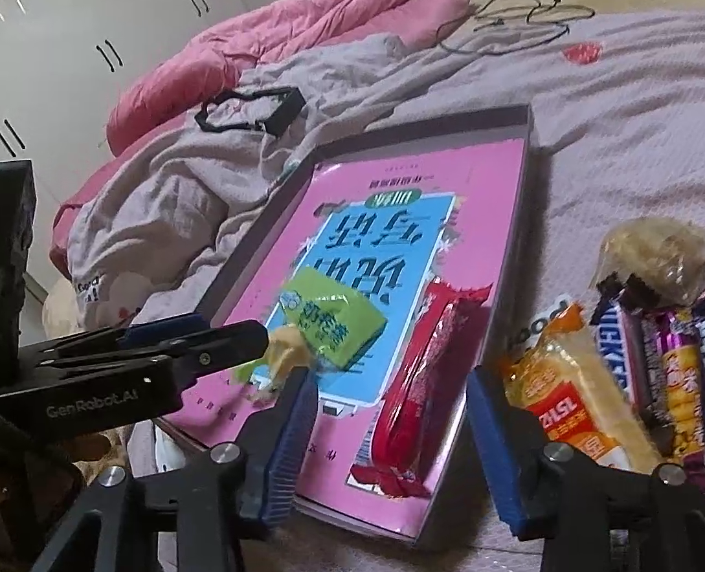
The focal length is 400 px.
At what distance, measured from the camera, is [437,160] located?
315mm

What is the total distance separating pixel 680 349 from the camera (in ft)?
0.39

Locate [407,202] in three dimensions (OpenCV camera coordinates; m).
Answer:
(0.042, -0.065, 0.300)

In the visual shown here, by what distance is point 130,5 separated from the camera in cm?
174.4

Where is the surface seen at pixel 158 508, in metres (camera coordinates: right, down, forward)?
(-0.042, 0.047, 0.067)

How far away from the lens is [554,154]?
256 mm

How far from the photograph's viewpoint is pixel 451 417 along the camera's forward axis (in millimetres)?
165

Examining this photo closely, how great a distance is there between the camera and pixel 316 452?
0.640 feet

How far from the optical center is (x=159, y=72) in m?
0.73

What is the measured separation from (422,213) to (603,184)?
13.0 cm

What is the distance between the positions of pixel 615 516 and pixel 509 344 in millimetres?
135

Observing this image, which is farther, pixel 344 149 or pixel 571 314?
pixel 344 149

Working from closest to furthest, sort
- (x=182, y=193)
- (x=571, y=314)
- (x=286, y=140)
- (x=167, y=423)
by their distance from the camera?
(x=571, y=314)
(x=167, y=423)
(x=182, y=193)
(x=286, y=140)

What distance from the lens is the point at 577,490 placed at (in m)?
0.06

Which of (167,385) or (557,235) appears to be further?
(557,235)

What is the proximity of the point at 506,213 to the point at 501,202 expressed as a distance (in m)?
0.01

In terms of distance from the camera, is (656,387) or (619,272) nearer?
(656,387)

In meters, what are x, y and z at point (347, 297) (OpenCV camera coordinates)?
(-0.003, 0.007, 0.235)

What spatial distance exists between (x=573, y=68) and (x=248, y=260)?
0.39m

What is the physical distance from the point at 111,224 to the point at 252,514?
456 millimetres

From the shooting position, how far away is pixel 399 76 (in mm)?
492

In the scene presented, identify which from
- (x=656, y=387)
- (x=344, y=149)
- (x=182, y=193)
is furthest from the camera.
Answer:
(x=182, y=193)

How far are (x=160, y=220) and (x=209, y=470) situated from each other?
40.6cm
